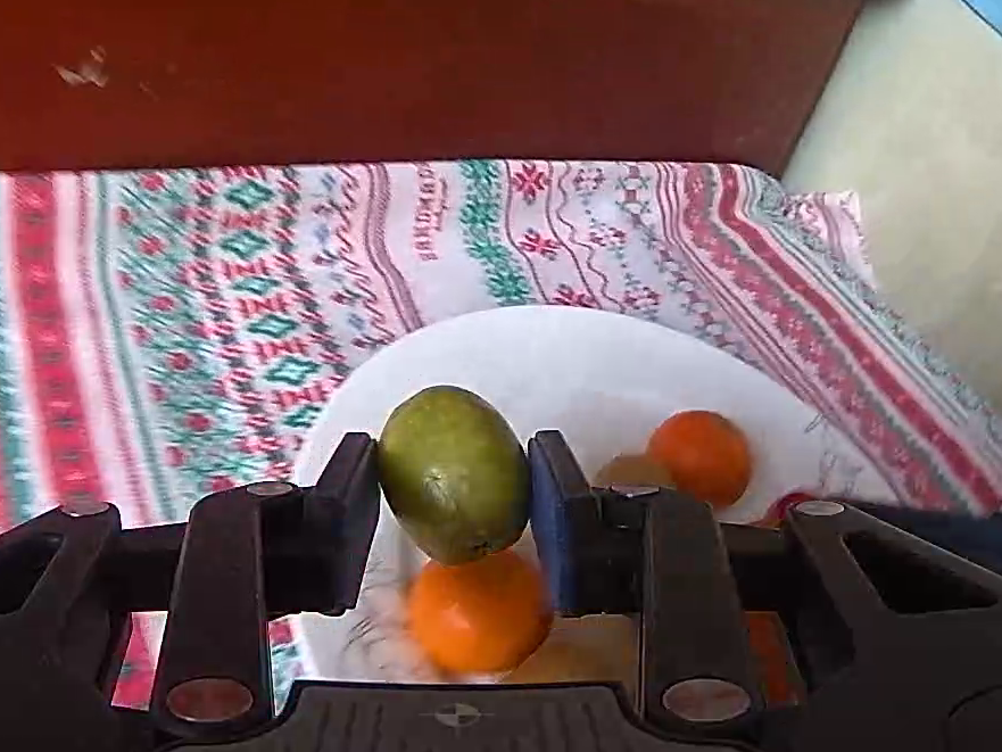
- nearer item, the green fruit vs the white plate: The green fruit
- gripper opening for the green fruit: 0.025 m
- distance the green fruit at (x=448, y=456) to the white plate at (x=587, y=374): 0.142 m
